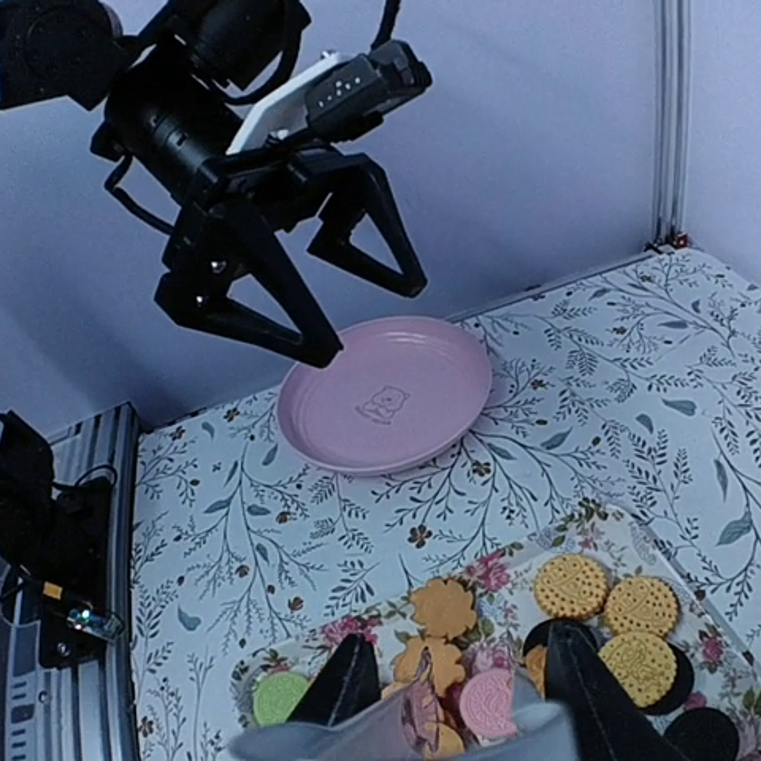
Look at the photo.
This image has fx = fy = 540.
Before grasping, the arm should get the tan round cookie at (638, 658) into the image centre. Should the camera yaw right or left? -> right
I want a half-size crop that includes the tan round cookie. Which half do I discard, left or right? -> left
